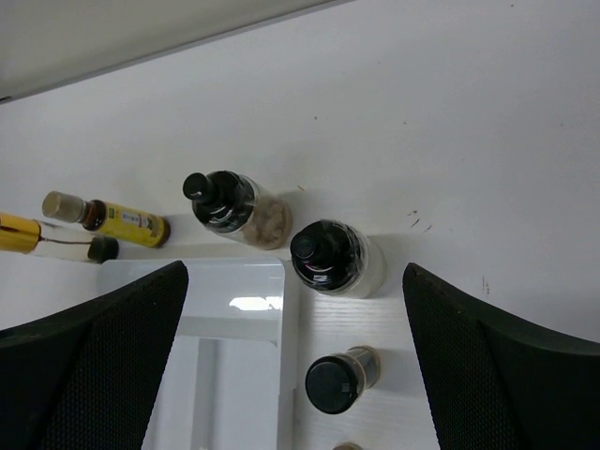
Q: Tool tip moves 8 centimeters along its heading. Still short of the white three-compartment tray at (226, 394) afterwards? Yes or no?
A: No.
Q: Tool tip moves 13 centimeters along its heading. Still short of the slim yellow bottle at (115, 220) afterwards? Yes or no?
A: Yes.
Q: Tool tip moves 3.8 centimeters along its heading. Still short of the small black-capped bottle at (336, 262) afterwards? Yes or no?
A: Yes.
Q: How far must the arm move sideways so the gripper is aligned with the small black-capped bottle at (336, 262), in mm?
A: About 26 millimeters right, I think.
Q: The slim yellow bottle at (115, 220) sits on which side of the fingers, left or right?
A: I'm going with left.
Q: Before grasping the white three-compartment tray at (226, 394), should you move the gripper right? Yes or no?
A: No.
